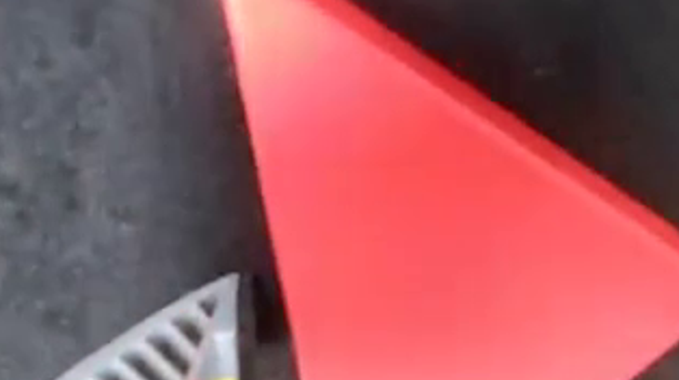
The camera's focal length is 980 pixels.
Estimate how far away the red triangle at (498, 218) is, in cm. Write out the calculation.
Real span: about 3.6 cm
Endpoints: (278, 263), (623, 193)
Apparent span = sqrt((623 - 278)^2 + (263 - 193)^2) = 352 px
Distance from the camera = focal length * real span / apparent span = 980 * 3.6 / 352 = 10.0 cm
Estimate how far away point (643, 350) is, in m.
0.11
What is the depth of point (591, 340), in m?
0.11
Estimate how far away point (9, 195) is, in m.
0.10
